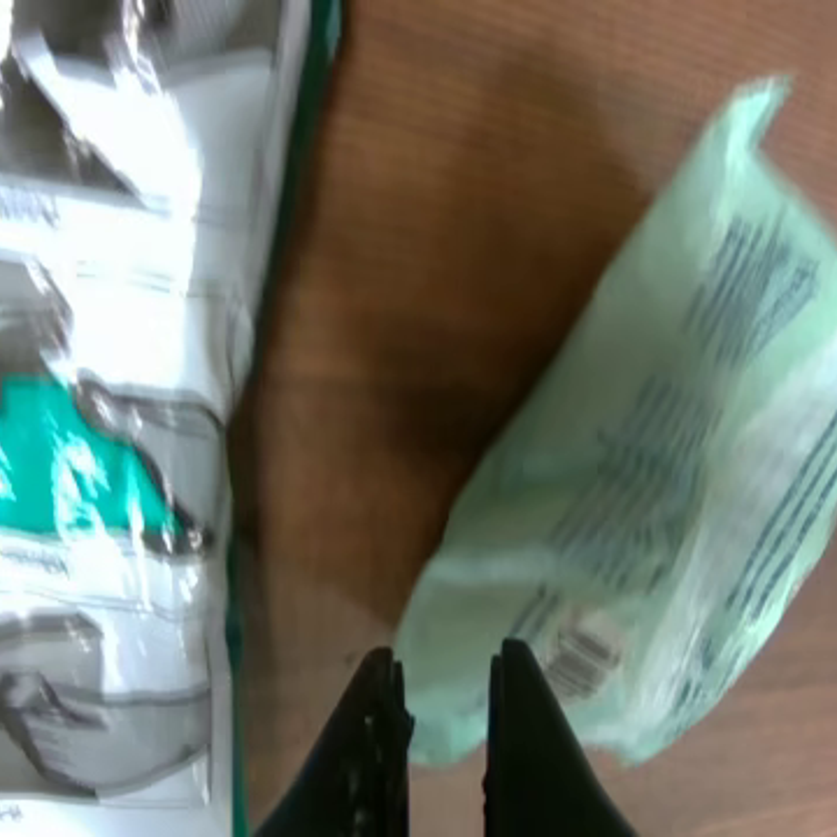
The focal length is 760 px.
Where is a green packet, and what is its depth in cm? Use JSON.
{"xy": [642, 521], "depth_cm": 12.6}
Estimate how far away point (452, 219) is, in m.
0.129
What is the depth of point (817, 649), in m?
0.218
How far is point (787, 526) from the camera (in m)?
0.137
